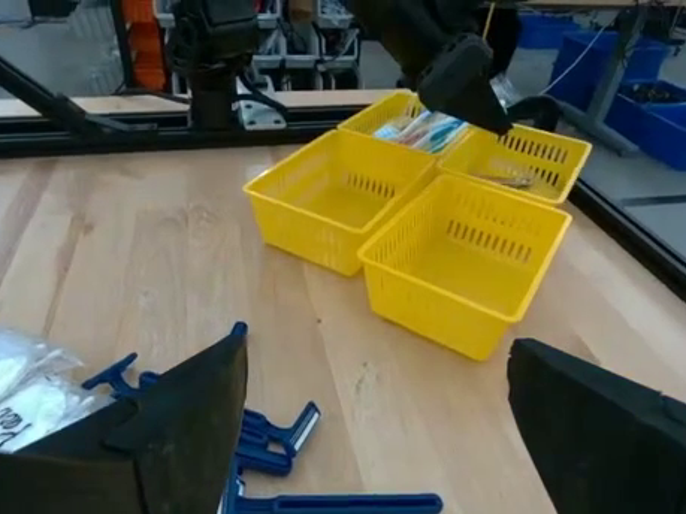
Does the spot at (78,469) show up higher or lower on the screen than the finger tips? Lower.
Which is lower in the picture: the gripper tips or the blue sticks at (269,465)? The blue sticks at (269,465).
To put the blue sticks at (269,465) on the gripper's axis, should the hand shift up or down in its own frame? Down.
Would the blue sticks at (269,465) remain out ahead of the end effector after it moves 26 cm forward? No.
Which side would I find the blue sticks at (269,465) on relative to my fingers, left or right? Left.
